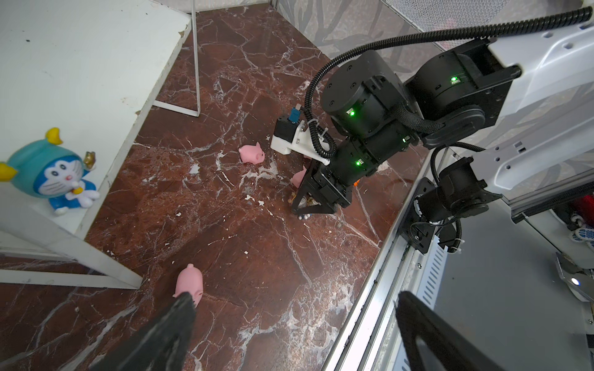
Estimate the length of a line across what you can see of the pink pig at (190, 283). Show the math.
Physical span ≈ 3.4 cm
Edge pixels: (177, 277), (203, 289)
Apparent span = sqrt((203 - 177)^2 + (289 - 277)^2) = 29 px
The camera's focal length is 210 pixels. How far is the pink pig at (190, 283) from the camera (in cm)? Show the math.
Distance = focal length * physical span / apparent span = 210 * 3.4 / 29 = 24.6 cm
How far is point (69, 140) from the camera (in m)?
0.16
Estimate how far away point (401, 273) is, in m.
0.40
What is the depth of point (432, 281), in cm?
41.2
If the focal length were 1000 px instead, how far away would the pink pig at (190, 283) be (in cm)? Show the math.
Distance = focal length * physical span / apparent span = 1000 * 3.4 / 29 = 117.2 cm
